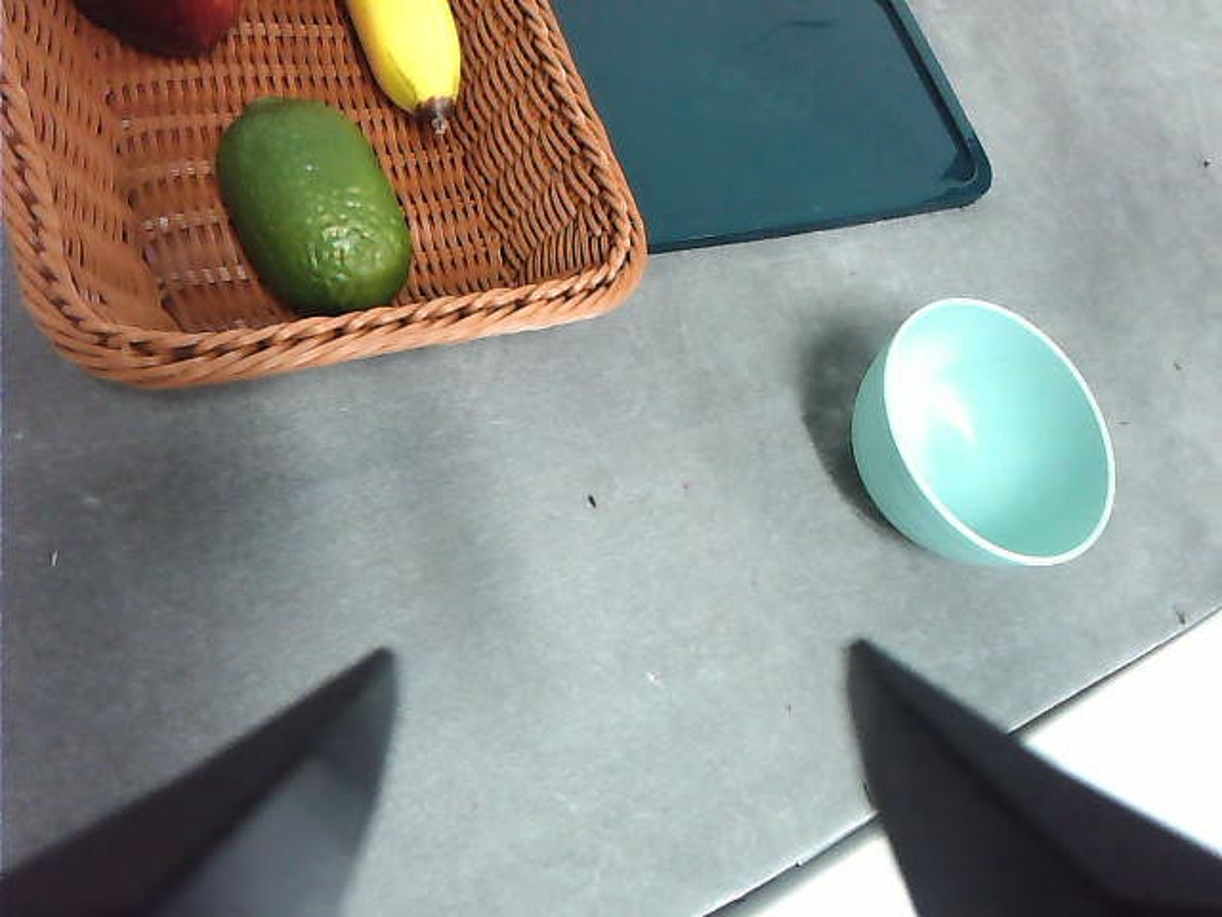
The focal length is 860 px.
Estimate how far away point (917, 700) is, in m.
0.101
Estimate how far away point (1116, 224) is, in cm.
54.8
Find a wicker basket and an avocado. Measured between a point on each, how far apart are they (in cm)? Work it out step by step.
Wicker basket: at (556, 287), depth: about 29.9 cm
Avocado: at (316, 203), depth: about 27.5 cm
Gap across the image: about 7.7 cm
Depth gap = 29.9 - 27.5 = 2.4 cm
Total distance = sqrt(gap across the image^2 + depth gap^2) = sqrt(7.7^2 + 2.4^2) = 8.1 cm
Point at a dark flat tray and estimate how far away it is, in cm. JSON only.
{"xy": [764, 106], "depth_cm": 46.0}
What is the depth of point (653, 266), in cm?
39.8
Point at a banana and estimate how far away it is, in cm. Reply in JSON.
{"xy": [411, 46], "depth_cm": 33.0}
